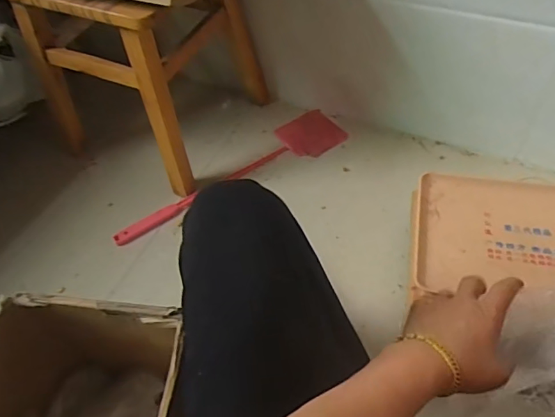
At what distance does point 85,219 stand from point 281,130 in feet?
1.494

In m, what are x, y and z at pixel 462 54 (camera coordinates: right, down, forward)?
(0.334, -0.278, 0.875)

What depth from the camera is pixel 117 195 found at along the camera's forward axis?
1038 mm

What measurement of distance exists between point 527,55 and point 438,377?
66.8 cm

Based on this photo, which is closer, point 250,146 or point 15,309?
point 15,309

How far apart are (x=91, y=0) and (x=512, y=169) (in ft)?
2.736

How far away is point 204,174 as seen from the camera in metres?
1.006

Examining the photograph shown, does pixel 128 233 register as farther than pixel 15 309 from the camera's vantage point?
Yes

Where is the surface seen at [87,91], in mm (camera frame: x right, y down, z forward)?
(-390, -242, 997)

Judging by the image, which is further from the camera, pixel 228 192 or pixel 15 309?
pixel 15 309

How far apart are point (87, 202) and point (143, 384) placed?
0.506m

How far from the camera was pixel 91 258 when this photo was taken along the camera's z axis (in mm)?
956

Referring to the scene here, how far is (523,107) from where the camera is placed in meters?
0.894

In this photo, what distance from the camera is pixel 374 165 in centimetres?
101.4

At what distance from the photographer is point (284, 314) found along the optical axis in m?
0.397

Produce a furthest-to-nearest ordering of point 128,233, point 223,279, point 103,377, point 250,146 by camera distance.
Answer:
point 250,146, point 128,233, point 103,377, point 223,279

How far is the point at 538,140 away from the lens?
93.4 cm

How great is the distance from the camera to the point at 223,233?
40.1 centimetres

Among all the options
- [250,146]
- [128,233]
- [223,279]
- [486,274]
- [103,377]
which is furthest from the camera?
[250,146]

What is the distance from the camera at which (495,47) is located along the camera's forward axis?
0.834 metres

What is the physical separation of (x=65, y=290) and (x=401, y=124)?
2.436 ft

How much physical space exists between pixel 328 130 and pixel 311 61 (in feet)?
0.495

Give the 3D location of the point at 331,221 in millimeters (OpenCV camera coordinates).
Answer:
(105, 26, 944)
